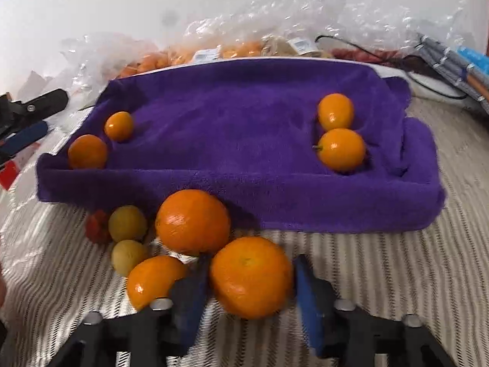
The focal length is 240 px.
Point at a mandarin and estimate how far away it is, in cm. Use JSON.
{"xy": [251, 277], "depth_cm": 9.4}
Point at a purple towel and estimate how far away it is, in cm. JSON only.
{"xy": [232, 139], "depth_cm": 19.7}
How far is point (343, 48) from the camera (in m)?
0.29
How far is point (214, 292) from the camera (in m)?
0.10
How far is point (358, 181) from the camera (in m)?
0.11
